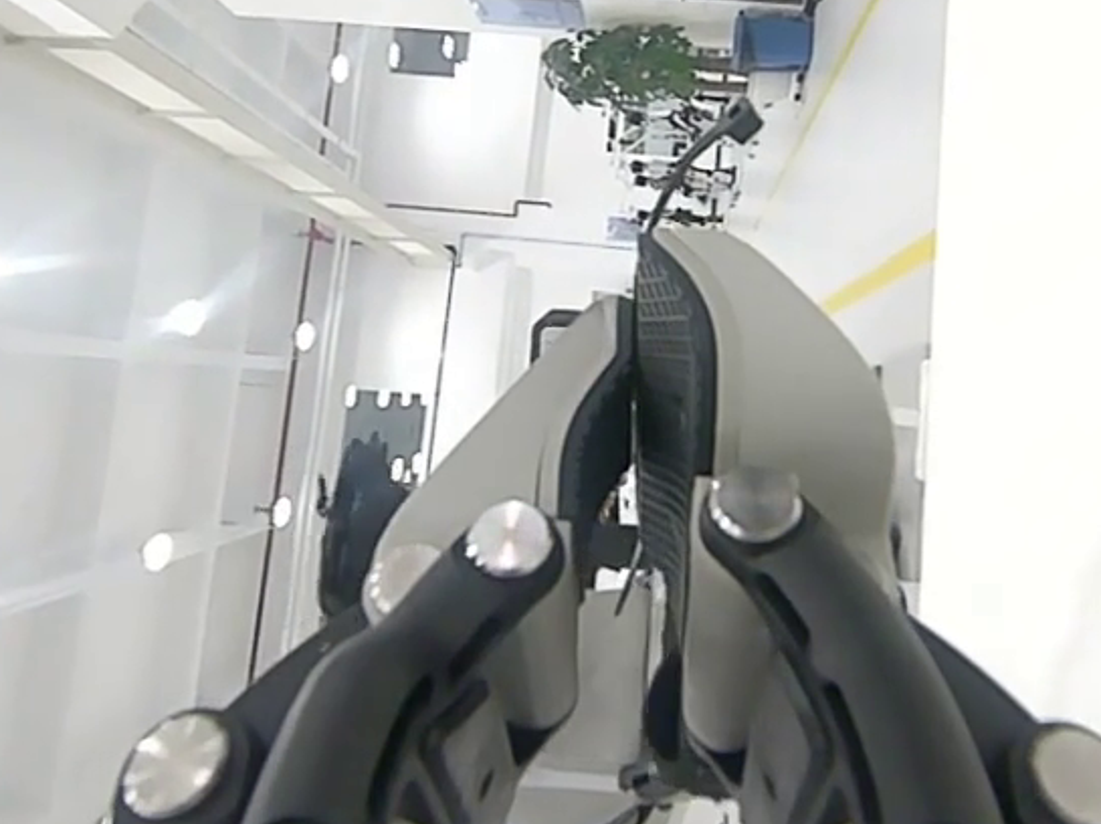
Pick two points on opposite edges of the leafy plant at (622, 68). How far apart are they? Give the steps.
Physical size ~ 102.0 cm
Edges: (544, 68), (697, 68)
Apparent size = 697 - 544 = 153 px
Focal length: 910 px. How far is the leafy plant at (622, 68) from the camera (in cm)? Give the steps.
Depth = focal length * physical size / apparent size = 910 * 102.0 / 153 = 606.7 cm
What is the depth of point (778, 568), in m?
0.083
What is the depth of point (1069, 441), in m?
0.472
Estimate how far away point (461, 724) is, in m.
0.079
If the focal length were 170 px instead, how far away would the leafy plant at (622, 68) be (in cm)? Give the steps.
Depth = focal length * physical size / apparent size = 170 * 102.0 / 153 = 113.3 cm
